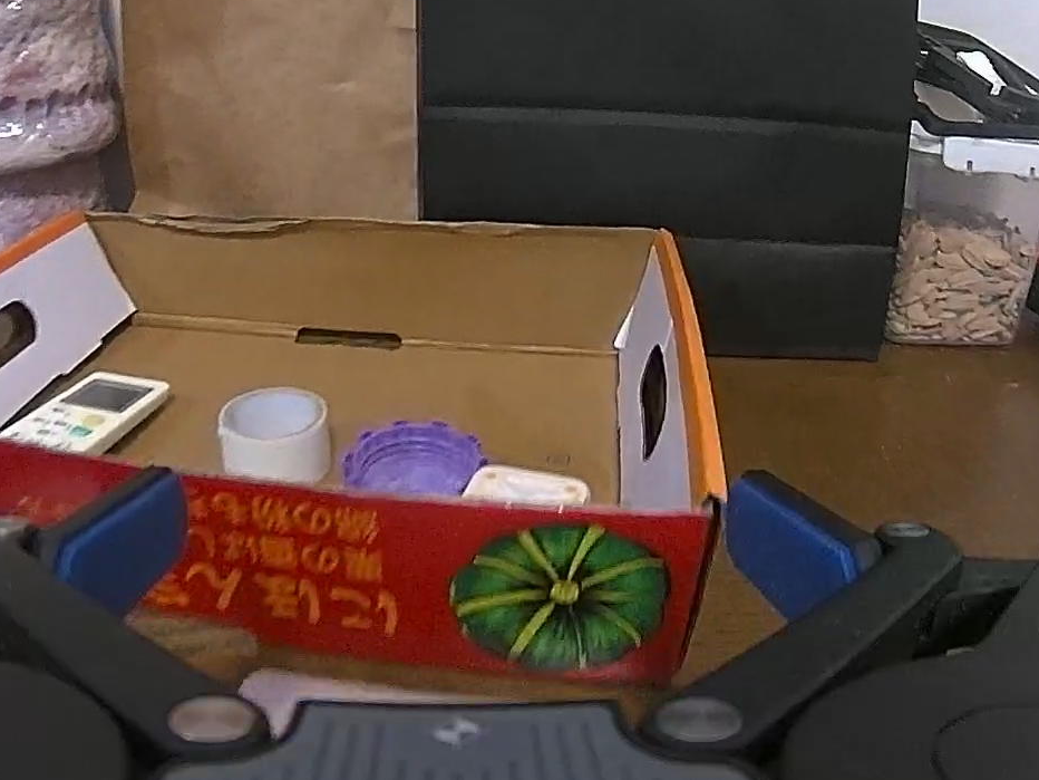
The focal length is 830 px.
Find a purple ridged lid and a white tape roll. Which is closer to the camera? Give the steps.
Purple ridged lid: at (411, 458), depth ~ 31.3 cm
White tape roll: at (275, 431), depth ~ 34.6 cm
Depths: 31.3 < 34.6
Closer to the camera: purple ridged lid
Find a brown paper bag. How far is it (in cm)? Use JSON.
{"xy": [266, 31], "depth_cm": 46.2}
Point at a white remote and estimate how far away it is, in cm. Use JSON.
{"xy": [88, 410], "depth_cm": 35.0}
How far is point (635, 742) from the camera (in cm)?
5.4
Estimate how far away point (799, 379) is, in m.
0.404
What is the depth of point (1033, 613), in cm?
6.4
